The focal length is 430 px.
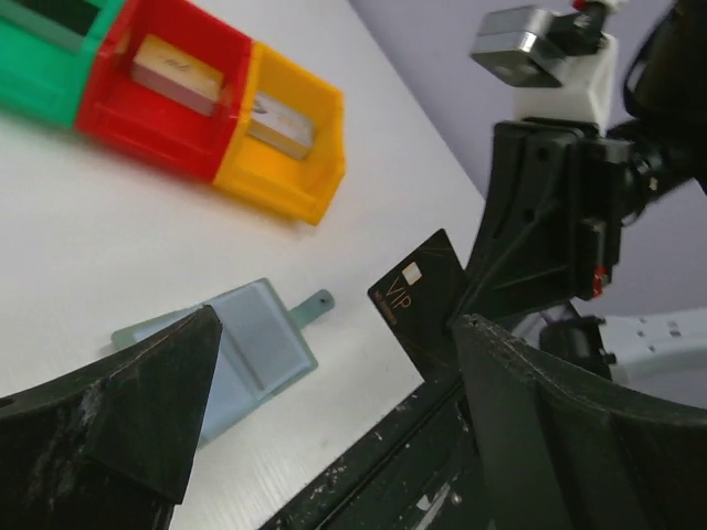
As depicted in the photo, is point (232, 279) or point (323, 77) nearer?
point (232, 279)

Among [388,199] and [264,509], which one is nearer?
[264,509]

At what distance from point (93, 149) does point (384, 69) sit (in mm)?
580

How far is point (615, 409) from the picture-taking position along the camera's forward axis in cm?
6.7

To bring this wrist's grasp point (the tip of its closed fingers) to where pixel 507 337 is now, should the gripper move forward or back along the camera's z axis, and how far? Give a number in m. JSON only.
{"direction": "back", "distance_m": 0.035}

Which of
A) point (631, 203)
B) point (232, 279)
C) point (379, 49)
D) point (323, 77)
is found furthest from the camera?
point (379, 49)

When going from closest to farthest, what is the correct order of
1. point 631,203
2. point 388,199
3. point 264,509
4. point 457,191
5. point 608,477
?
point 608,477, point 631,203, point 264,509, point 388,199, point 457,191

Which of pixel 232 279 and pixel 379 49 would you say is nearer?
pixel 232 279

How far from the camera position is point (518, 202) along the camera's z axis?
233 millimetres

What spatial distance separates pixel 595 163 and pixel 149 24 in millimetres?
454

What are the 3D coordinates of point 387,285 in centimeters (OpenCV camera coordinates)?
(1.6, 0.8, 22.0)

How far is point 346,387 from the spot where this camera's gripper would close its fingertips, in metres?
0.30

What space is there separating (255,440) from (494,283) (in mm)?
238

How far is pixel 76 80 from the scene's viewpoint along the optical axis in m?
0.34

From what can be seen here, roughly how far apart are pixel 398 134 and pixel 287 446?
537 millimetres

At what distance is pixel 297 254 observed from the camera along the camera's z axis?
47.5 cm

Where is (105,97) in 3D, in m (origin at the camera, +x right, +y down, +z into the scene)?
(-0.232, -0.160, 0.396)

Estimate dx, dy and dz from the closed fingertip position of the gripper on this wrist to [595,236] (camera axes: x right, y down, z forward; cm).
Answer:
(13.4, -3.7, 8.0)

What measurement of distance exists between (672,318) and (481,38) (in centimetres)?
38.1

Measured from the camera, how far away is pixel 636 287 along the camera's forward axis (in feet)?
2.32

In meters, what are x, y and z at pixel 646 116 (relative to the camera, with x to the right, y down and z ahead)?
(0.173, -0.092, 0.255)

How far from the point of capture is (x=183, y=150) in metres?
0.40

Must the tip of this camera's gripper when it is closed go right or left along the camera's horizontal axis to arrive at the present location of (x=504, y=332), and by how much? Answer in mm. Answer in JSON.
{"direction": "right", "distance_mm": 47}

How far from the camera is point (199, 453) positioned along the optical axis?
32.8 cm

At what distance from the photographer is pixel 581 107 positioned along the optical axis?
0.726 ft

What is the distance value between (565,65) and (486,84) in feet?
1.98

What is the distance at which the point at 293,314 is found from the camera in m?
0.43
